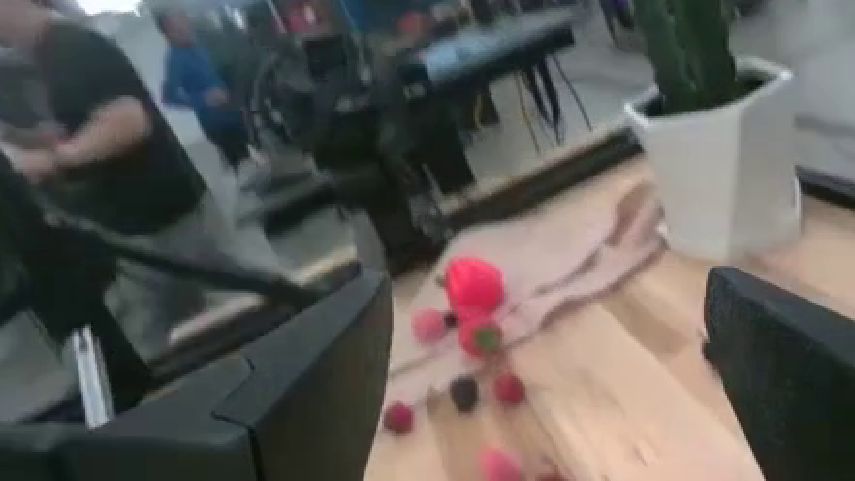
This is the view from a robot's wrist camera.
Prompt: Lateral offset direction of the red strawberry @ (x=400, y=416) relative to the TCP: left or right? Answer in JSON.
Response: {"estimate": "left"}

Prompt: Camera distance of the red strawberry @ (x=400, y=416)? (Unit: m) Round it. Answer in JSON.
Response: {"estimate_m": 0.51}

